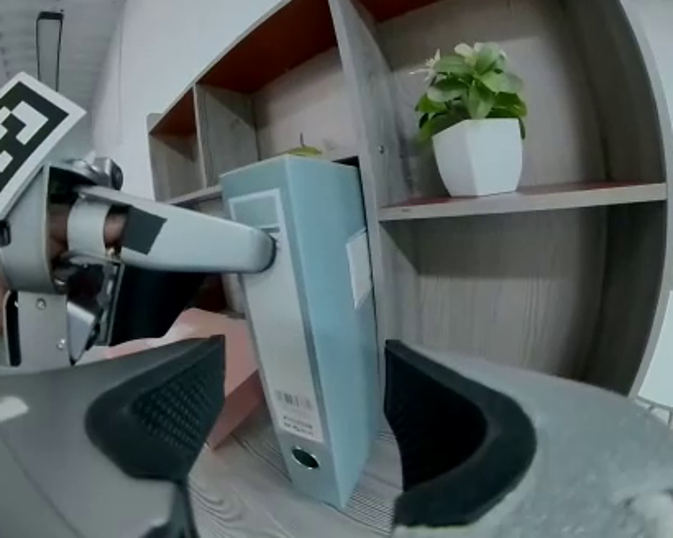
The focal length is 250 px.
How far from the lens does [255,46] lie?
26.3cm

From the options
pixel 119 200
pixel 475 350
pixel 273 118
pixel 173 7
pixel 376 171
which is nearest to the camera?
pixel 119 200

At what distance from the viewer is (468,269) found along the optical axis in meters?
0.33

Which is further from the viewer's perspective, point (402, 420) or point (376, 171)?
point (376, 171)

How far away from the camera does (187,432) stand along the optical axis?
67mm

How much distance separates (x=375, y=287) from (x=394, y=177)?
0.13 metres

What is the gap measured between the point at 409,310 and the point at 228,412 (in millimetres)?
277

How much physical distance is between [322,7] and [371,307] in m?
0.37

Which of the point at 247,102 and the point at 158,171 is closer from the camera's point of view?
the point at 247,102

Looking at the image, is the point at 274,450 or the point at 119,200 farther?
the point at 274,450

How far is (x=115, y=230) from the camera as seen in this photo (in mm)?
84

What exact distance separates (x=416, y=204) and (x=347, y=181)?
0.241ft

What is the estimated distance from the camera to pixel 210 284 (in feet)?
2.18

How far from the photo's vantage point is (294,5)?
0.19 m

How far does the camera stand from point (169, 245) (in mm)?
92

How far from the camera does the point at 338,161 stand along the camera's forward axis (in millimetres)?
235

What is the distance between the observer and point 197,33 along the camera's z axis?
1.506 ft

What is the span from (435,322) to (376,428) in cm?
17.1

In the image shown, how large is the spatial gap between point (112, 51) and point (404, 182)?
253.8cm

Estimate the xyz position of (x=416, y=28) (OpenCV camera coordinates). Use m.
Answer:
(0.123, -0.318, 0.238)

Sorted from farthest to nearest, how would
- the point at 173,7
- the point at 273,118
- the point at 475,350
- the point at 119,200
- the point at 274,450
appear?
the point at 173,7 → the point at 273,118 → the point at 475,350 → the point at 274,450 → the point at 119,200

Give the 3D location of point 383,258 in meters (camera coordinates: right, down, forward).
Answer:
(0.046, -0.010, 0.244)

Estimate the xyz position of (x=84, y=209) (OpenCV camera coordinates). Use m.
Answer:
(-0.114, -0.022, 0.077)
